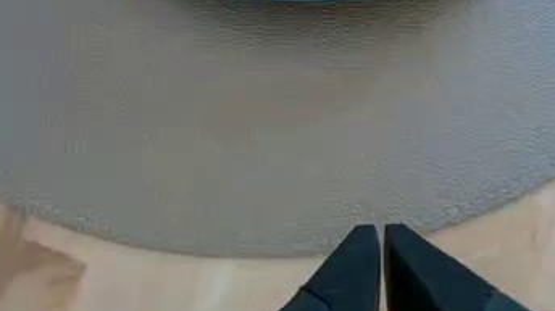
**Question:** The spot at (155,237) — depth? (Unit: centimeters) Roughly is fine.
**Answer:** 17 cm

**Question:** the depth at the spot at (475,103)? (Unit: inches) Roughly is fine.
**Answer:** 6 in

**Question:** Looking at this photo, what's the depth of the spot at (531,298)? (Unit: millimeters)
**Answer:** 148 mm

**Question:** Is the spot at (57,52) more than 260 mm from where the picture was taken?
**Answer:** no

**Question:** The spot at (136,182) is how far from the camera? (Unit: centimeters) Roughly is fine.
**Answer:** 17 cm

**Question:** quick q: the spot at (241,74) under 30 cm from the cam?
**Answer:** yes

